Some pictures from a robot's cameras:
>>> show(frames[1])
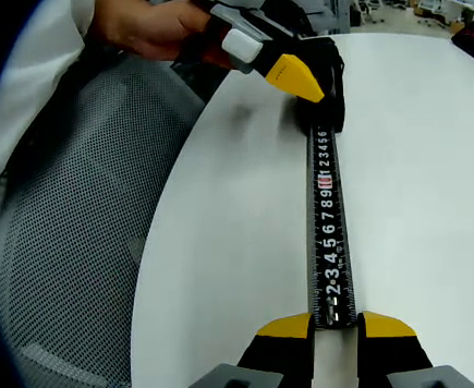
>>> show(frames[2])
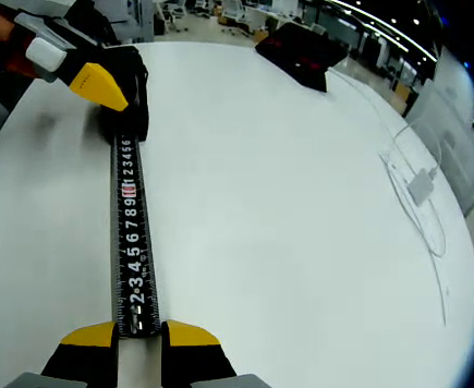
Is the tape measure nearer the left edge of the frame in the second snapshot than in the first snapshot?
yes
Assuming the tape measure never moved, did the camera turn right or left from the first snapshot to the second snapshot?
right
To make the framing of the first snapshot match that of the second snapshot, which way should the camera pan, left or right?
right
